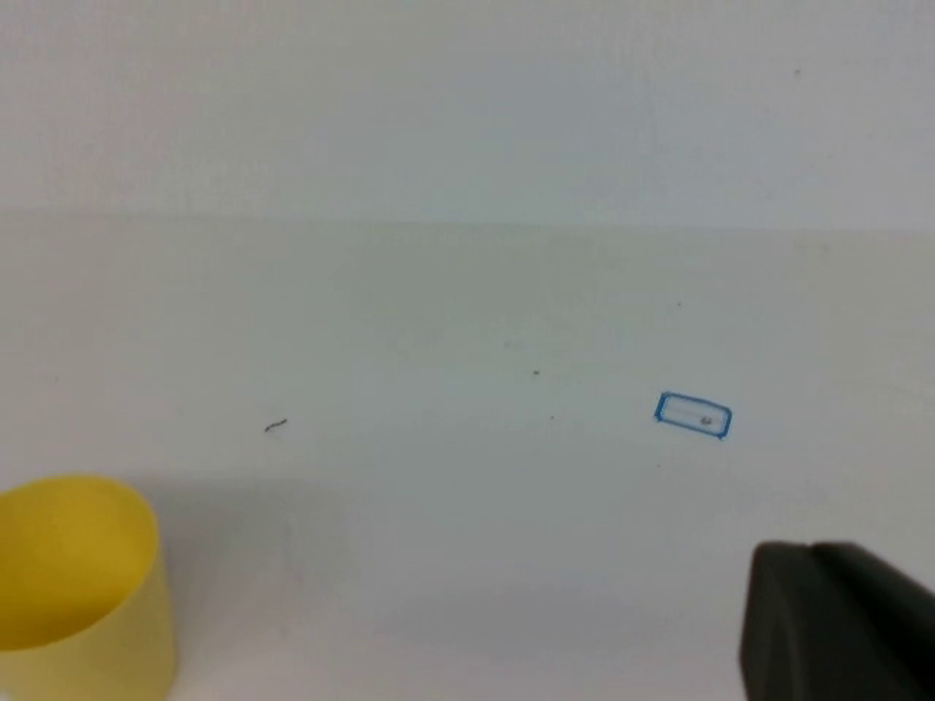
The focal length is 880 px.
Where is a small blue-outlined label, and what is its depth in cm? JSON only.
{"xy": [693, 416], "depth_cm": 48.9}
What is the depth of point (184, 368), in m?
0.502
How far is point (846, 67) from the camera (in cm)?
54.3
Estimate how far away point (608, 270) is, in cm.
58.0
